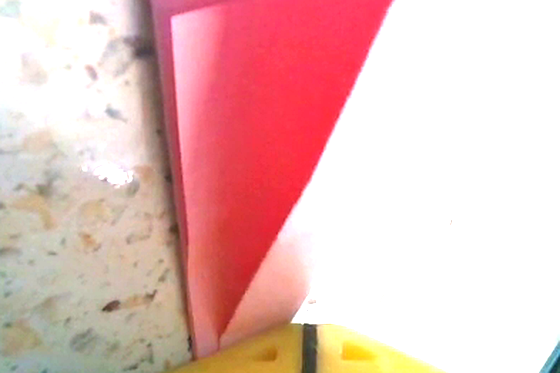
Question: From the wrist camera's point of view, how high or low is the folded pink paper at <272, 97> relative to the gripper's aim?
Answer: up: 5.2 centimeters

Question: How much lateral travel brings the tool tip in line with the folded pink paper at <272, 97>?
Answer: left: 0.4 centimeters

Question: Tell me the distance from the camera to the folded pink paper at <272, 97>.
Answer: about 5.7 centimeters

